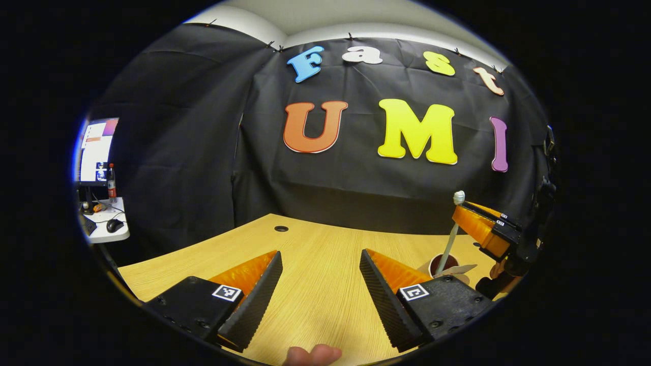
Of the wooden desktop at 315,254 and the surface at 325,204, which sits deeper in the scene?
the surface at 325,204

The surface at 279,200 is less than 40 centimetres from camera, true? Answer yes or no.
no

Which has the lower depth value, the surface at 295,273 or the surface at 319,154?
the surface at 295,273

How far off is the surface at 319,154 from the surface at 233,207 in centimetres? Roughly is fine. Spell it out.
forty-eight centimetres

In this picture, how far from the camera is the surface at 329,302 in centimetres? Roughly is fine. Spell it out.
twenty-one centimetres

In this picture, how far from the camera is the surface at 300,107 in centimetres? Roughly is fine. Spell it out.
sixty-six centimetres

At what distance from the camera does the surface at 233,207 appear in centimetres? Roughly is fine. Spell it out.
sixty-seven centimetres

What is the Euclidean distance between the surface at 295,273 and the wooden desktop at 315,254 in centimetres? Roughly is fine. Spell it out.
ten centimetres

